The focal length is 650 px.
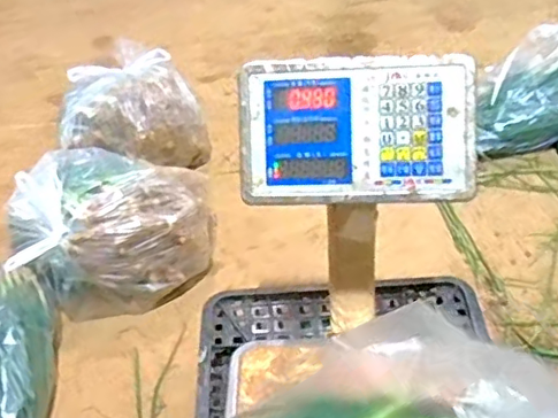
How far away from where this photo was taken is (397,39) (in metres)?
1.642

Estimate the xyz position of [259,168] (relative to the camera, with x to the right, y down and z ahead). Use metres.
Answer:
(-0.021, -0.043, 0.681)

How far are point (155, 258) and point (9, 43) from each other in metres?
1.181

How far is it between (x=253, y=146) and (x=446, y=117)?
0.651ft

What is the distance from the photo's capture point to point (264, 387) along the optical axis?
2.436ft

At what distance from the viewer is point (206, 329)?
2.970 feet

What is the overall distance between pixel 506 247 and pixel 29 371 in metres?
0.807

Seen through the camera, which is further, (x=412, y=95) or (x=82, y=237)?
(x=82, y=237)

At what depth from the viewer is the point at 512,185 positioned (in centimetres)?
126.7

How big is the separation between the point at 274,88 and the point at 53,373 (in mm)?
605

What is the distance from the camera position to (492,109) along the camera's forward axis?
1.289 metres

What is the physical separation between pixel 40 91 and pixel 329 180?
1122 millimetres

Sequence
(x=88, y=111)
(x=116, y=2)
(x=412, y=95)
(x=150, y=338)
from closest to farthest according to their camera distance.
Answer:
(x=412, y=95) → (x=150, y=338) → (x=88, y=111) → (x=116, y=2)

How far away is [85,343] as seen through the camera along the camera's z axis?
1.040 m

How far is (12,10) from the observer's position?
1.925 m

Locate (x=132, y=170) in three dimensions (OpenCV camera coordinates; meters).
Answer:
(-0.245, -0.065, 1.074)

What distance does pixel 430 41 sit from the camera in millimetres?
1614

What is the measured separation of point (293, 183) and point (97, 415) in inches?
20.85

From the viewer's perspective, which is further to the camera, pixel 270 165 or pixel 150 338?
pixel 150 338

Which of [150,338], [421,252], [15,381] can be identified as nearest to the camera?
[15,381]

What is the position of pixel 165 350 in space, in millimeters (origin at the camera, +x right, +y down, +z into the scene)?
(-183, 229, 1036)

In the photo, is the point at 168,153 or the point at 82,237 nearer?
the point at 82,237

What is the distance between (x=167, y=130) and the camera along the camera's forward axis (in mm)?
1290
